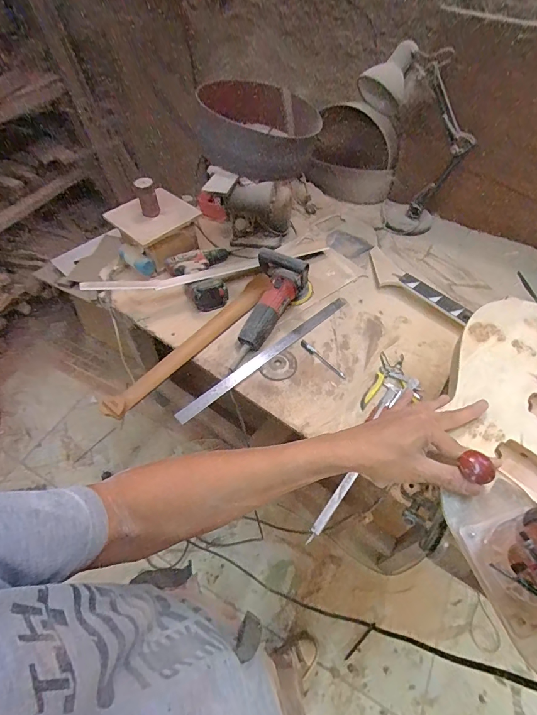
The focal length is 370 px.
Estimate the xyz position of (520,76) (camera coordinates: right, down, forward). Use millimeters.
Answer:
(578, -645, 842)

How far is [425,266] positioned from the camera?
104.8 centimetres

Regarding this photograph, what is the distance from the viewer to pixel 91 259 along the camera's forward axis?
1574 mm

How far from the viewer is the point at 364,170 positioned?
118.5 cm

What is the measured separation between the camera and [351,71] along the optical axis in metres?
1.229

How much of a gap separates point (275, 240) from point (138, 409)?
0.902 m

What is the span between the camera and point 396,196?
121.8cm

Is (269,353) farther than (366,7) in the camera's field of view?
No

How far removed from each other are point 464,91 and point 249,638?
1.178 m

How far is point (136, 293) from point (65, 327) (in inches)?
40.85

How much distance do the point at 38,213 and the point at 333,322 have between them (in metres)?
1.583

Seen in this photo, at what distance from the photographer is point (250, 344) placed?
33.89 inches

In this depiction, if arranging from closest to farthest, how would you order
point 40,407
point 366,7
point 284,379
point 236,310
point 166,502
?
point 166,502 → point 284,379 → point 236,310 → point 366,7 → point 40,407

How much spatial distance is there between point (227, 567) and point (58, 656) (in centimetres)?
115.2

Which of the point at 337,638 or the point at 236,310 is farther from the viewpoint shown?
the point at 337,638

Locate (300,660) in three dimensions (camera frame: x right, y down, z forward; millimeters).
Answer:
(91, 867, 1051)

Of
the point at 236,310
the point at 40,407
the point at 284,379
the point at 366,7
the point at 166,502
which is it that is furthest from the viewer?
the point at 40,407

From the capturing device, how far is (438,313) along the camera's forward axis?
904mm

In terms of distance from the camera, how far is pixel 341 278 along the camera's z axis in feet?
3.334

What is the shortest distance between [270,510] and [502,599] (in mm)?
1093

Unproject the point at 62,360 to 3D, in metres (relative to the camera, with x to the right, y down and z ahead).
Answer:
(-0.978, 0.016, 1.746)

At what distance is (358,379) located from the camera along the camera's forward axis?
2.720 ft

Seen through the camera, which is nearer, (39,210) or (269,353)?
(269,353)
